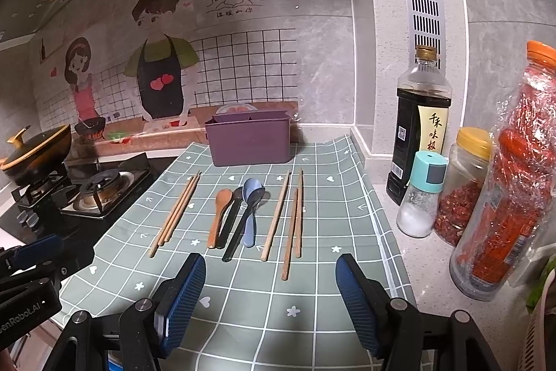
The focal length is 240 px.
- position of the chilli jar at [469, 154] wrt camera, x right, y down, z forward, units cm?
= (26.0, -5.3, 22.6)
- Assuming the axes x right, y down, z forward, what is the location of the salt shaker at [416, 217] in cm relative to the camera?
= (20.6, 3.2, 28.9)
